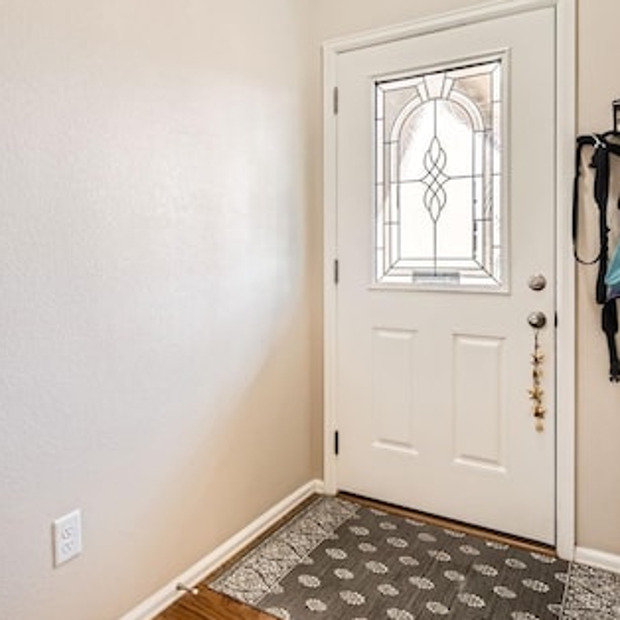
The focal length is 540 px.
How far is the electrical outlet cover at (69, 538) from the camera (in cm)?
139.6
